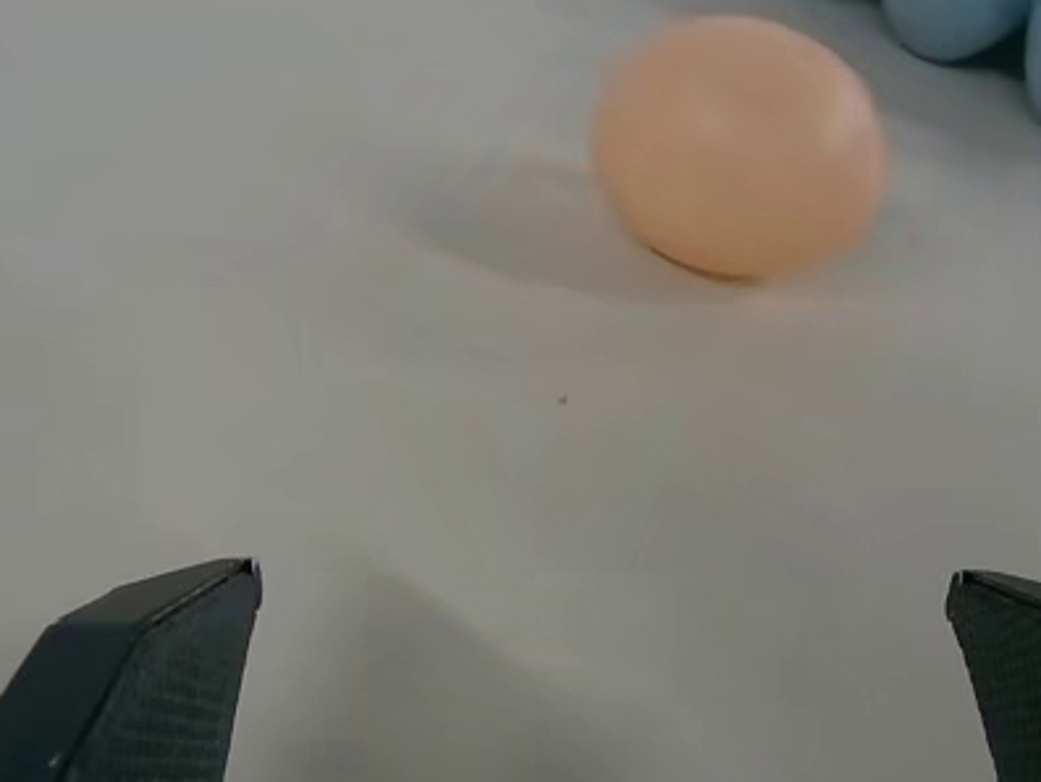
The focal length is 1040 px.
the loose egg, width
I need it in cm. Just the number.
5.0
